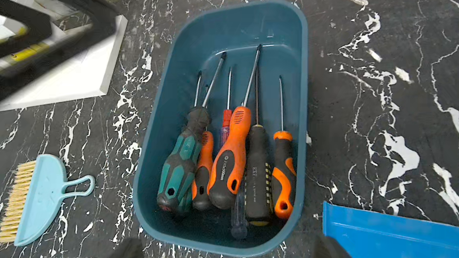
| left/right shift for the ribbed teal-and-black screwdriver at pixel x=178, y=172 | left: 55 mm |
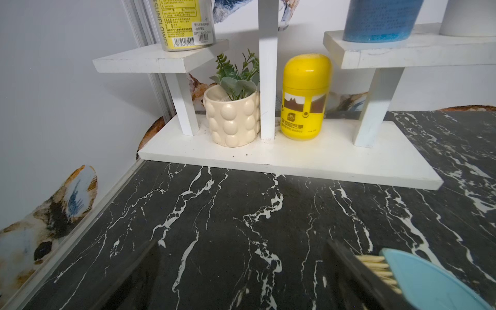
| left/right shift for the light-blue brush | right: 163 mm |
